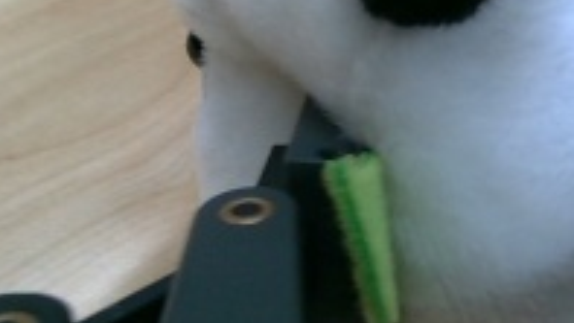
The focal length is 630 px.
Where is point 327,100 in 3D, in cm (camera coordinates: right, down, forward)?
(0.6, -0.9, 9.1)

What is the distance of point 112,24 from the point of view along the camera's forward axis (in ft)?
0.867

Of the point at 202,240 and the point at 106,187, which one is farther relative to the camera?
the point at 106,187

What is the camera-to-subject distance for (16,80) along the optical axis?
0.780 ft

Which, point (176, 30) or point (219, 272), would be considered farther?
point (176, 30)

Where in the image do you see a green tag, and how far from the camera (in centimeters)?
(359, 240), 8.1 centimeters

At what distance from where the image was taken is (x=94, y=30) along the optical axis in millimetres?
260

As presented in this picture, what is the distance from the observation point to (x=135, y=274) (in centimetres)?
20.6

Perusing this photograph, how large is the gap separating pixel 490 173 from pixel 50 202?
169 millimetres

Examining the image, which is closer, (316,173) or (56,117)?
(316,173)

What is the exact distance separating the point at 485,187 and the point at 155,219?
157 mm

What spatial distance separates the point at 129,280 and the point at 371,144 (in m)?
0.138

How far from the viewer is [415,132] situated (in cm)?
7.9

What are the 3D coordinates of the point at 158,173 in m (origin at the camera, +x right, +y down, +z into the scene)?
(-0.042, 0.003, 0.229)

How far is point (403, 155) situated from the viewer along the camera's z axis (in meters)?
0.081

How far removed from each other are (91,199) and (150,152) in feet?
0.084

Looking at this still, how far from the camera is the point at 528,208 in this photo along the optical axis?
2.98 inches

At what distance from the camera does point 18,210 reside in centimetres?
20.9
